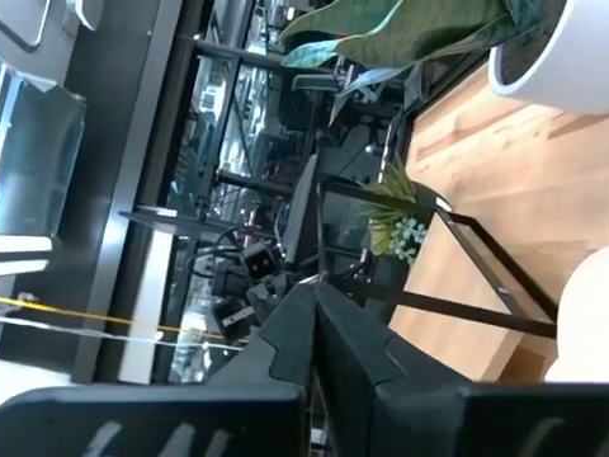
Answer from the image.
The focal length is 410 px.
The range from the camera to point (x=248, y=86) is 389 cm.
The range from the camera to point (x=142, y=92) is 364 cm.
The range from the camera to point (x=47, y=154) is 321 cm.
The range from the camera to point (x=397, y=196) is 51 cm.
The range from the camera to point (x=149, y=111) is 364 cm.
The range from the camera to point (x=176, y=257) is 357 cm.
